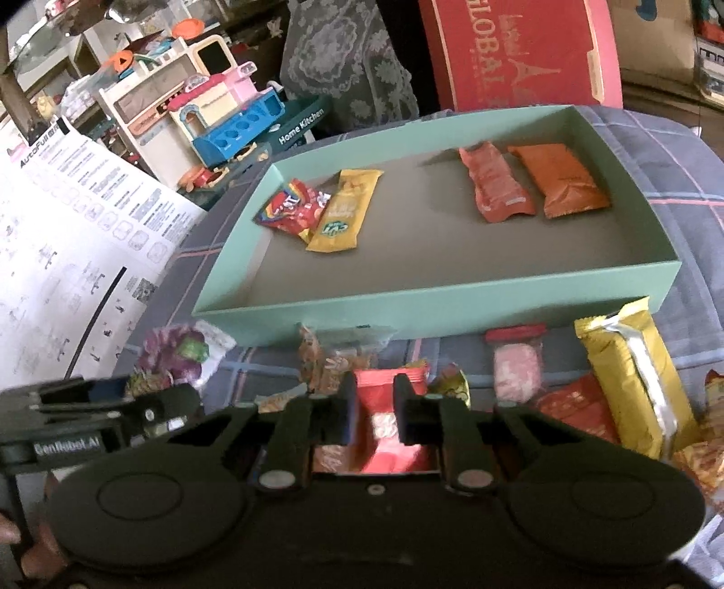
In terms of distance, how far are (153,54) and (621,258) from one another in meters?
1.11

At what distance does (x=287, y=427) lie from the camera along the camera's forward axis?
0.07 metres

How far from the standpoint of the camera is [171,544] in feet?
0.11

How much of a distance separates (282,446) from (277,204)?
0.35 meters

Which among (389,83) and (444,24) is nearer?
(444,24)

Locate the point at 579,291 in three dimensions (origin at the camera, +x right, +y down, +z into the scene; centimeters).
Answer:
(12.6, -0.5, 18.0)

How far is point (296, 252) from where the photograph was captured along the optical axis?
1.174 feet

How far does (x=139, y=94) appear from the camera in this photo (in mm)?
599

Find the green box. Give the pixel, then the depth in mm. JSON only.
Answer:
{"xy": [435, 308], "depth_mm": 214}

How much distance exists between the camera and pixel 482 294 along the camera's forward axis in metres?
0.20

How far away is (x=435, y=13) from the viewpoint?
42.6 centimetres

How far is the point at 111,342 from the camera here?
0.42m

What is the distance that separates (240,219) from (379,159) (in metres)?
0.18

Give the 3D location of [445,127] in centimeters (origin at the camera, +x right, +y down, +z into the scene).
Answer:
(7.9, -19.3, 33.9)

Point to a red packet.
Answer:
(385, 408)

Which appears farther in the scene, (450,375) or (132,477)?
(450,375)

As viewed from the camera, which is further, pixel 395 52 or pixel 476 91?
pixel 395 52

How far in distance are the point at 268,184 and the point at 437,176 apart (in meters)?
0.21

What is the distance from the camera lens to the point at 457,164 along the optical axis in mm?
357
